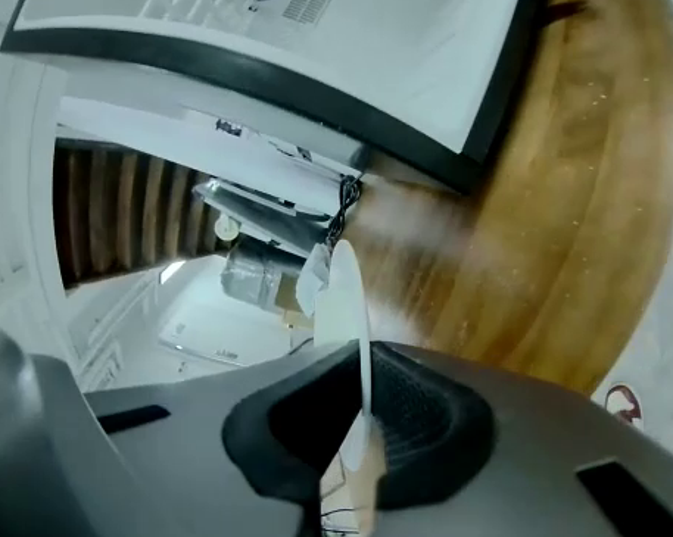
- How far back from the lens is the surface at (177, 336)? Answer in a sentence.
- The depth is 4.0 m.
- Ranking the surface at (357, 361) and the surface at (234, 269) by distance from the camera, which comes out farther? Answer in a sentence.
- The farther one is the surface at (234, 269).
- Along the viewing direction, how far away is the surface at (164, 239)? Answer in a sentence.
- I'd estimate 3.0 m.
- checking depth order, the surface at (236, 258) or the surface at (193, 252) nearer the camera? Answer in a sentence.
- The surface at (236, 258) is nearer.
